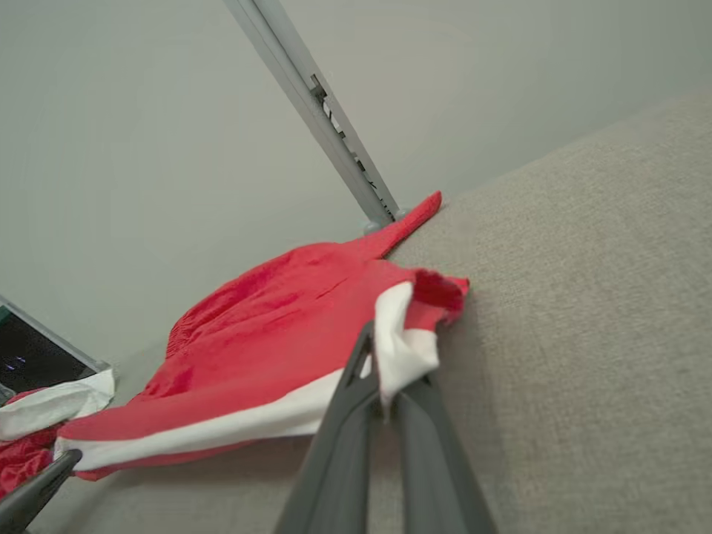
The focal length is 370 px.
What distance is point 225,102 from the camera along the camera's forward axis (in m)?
0.660

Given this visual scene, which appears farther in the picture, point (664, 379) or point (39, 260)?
point (39, 260)

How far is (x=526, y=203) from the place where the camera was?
273mm

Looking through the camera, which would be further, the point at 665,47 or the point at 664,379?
the point at 665,47

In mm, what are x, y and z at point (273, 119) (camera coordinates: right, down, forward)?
(-142, -254, 666)

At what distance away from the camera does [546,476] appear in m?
0.123

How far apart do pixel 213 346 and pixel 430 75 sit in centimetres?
52.4

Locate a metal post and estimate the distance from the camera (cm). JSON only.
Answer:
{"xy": [322, 112], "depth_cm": 65.8}

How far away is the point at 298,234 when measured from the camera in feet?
2.605

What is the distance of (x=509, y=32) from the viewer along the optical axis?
54.8 cm

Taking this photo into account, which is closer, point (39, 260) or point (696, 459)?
point (696, 459)

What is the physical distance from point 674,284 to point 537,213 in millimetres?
111

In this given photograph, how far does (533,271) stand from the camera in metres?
0.207

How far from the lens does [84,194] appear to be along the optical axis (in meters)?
0.801

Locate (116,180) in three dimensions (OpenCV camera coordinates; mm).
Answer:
(-478, -171, 772)

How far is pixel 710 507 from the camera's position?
0.092 meters

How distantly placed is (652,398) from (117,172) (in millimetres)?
889

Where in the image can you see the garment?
[262,334]

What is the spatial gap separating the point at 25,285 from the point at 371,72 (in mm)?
1024
